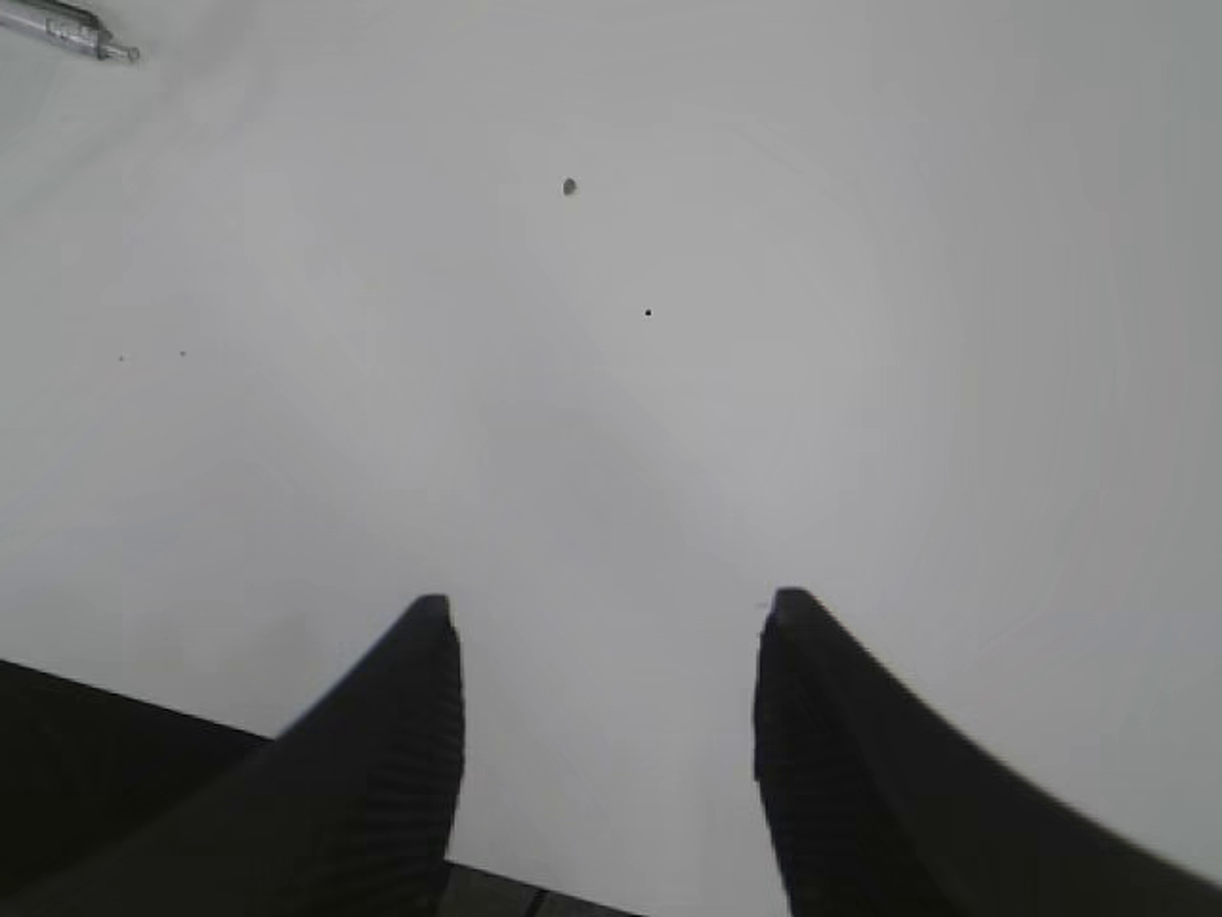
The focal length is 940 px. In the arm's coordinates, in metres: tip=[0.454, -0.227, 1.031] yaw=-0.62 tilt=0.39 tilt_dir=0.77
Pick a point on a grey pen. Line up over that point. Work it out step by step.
Grey pen: pixel (86, 42)
Where the gripper would land: (546, 461)
Error right in the image: about -0.168 m
Error up in the image: about 0.156 m
Image right, in the arm's axes = (cos(yaw), sin(yaw)) = (cos(-0.62), sin(-0.62)) = (0.814, -0.581)
Image up, in the arm's axes = (-sin(yaw), cos(yaw)) = (0.581, 0.814)
Move = error right * image right + error up * image up = -0.168 * (0.814, -0.581) + 0.156 * (0.581, 0.814) = (-0.046, 0.225) m
Goal = tip + move = (0.454, -0.227) + (-0.046, 0.225) = (0.408, -0.002) m
Length of the move = sqrt((-0.046)^2 + 0.225^2) = 0.230 m
Lined up already (within 0.02 m)? 0.230 >= 0.02, so no
